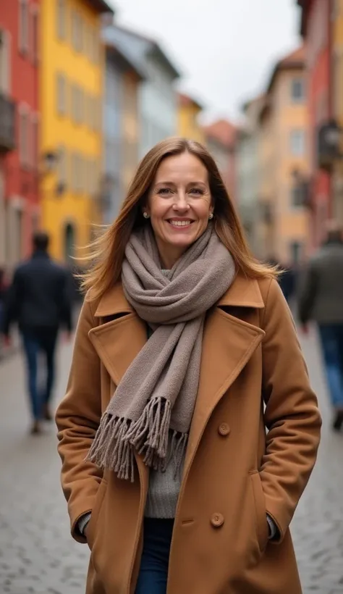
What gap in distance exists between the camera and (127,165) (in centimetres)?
6969

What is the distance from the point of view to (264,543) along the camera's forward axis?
10.9 feet

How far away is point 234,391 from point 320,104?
139 ft

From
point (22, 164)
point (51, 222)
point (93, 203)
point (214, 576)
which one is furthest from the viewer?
point (93, 203)

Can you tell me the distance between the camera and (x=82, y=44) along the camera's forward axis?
50.8 meters

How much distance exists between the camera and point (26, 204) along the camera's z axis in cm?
3853

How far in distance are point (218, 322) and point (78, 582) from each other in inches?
121

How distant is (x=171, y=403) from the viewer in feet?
10.8

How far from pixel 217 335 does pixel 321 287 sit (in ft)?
30.1

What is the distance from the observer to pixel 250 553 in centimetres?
329

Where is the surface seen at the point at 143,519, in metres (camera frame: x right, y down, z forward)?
(-0.07, 0.57, 3.30)

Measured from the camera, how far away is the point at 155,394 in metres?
3.30

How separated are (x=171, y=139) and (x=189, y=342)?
604 millimetres

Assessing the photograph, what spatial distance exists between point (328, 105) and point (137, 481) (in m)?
37.1

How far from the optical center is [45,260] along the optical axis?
40.7 feet

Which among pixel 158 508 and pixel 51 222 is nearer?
pixel 158 508

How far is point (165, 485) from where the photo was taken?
3.31 meters

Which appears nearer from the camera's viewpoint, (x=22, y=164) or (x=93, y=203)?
(x=22, y=164)

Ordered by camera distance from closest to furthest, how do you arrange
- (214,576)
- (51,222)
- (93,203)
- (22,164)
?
(214,576) < (22,164) < (51,222) < (93,203)

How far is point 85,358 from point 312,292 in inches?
353

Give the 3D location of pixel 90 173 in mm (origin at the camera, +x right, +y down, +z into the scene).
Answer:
(-3423, -5235, 54438)

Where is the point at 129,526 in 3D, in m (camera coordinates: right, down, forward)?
(-0.11, 0.59, 3.31)
